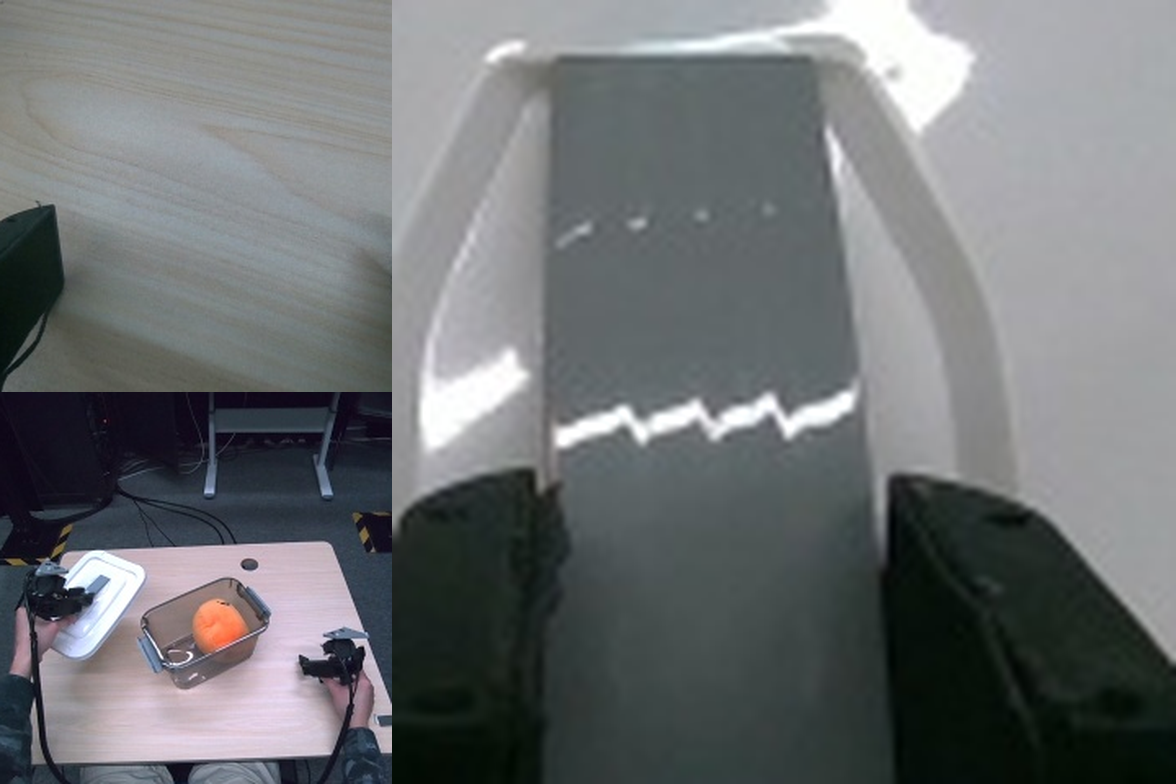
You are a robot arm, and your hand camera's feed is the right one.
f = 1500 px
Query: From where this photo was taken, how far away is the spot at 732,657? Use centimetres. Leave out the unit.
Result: 9.4
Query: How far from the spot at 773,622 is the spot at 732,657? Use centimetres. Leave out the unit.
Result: 0.4
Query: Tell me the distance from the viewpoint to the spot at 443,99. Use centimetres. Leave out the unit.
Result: 13.2
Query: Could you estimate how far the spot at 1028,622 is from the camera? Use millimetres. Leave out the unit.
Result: 83
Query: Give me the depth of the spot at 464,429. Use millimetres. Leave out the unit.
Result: 112
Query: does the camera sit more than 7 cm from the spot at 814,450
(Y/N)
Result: Y
